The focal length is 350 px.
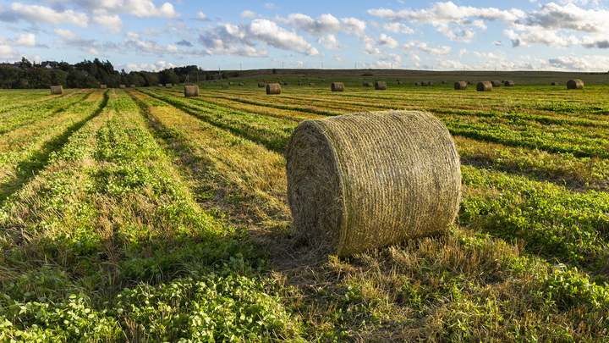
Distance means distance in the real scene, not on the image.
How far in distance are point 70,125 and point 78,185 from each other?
47.8 feet

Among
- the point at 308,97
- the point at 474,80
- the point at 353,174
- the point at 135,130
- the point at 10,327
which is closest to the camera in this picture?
the point at 10,327

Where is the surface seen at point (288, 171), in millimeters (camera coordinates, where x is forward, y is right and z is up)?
(6617, -308, 0)

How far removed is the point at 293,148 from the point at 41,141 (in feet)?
41.9

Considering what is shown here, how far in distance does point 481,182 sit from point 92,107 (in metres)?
32.7

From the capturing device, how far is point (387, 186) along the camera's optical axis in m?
5.01

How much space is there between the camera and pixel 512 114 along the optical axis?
18.2 m

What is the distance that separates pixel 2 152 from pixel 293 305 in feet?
41.7

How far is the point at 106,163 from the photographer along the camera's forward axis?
977cm

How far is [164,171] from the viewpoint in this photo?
945 cm

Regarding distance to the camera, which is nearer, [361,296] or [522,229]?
[361,296]

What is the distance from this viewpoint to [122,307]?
3.99 m

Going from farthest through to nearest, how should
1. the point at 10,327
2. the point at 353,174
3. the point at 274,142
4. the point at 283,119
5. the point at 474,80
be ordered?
the point at 474,80 → the point at 283,119 → the point at 274,142 → the point at 353,174 → the point at 10,327

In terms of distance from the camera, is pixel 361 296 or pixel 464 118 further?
pixel 464 118

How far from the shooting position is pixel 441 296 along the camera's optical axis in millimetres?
4223

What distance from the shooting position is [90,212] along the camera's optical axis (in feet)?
21.0

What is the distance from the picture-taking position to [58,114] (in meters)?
25.1

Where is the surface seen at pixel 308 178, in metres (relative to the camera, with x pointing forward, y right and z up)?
(5.93, 0.06, -0.11)

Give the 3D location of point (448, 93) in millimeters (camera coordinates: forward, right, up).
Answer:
(38719, 15766, 8507)

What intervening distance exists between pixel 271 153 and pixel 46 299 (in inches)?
320

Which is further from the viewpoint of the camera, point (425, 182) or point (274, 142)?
point (274, 142)

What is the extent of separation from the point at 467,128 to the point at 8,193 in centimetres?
1570

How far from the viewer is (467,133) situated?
47.3 ft
